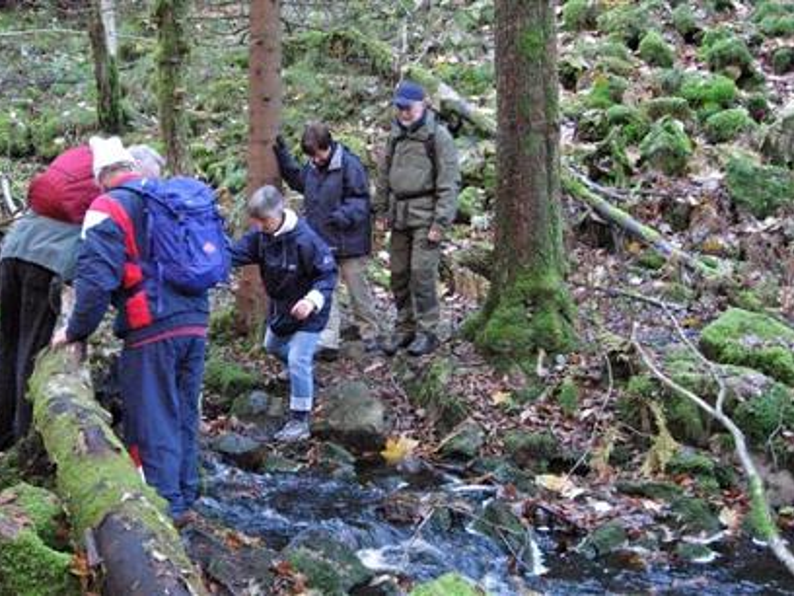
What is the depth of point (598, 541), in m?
6.73
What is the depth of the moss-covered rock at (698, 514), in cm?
697.7
